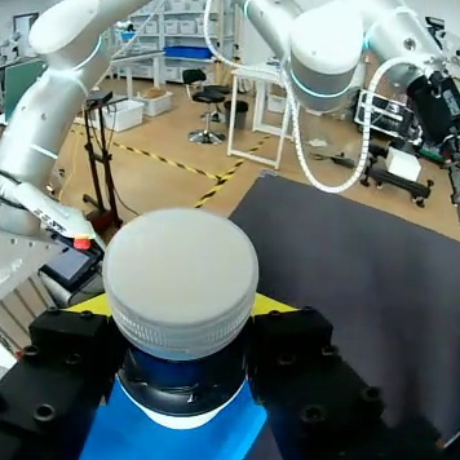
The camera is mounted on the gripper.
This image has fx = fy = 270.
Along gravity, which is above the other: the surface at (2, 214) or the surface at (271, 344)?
the surface at (271, 344)
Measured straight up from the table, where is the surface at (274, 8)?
35.7 cm
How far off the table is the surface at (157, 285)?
24.8 cm
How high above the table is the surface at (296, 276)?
0.0 cm
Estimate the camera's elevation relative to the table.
30.8 cm
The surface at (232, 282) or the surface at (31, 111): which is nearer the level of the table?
the surface at (31, 111)
